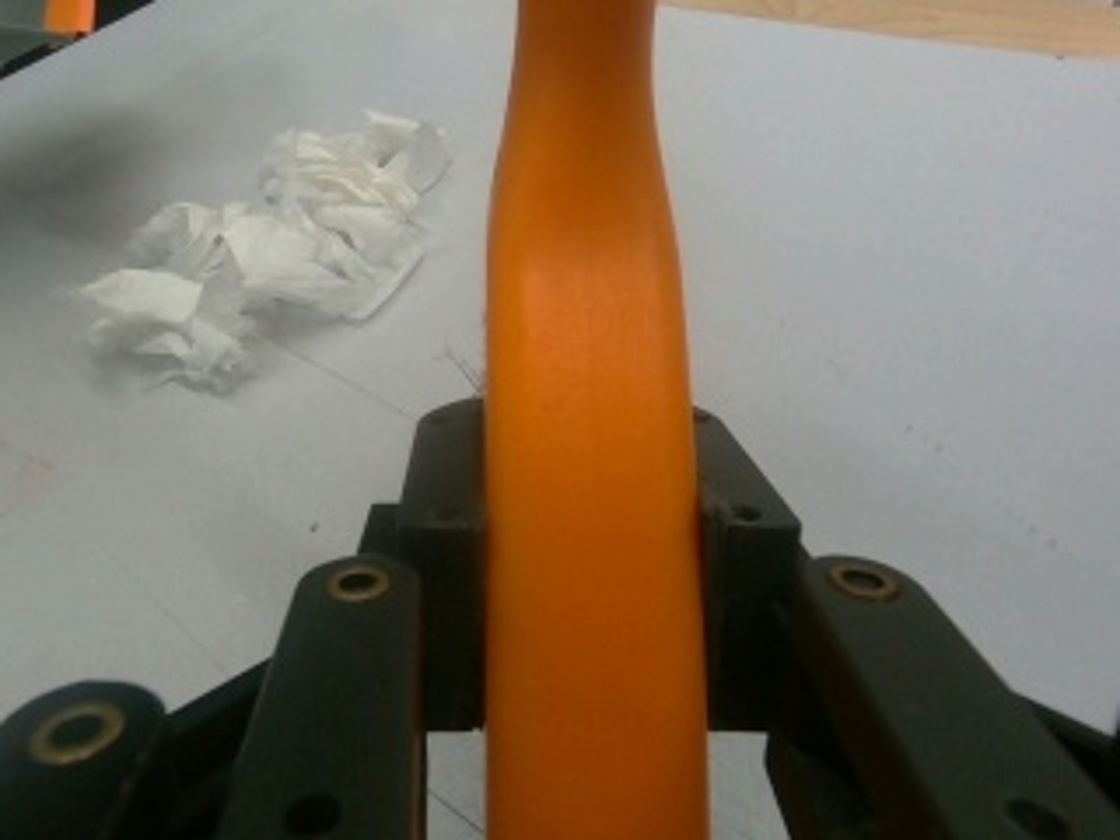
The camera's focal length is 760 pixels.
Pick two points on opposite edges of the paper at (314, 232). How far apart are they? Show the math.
Physical span ~ 16.0 cm
Endpoints: (122, 353), (445, 150)
Apparent span = sqrt((445 - 122)**2 + (353 - 150)**2) = 381 px
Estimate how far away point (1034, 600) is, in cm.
17.5
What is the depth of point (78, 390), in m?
0.290
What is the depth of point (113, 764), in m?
0.053
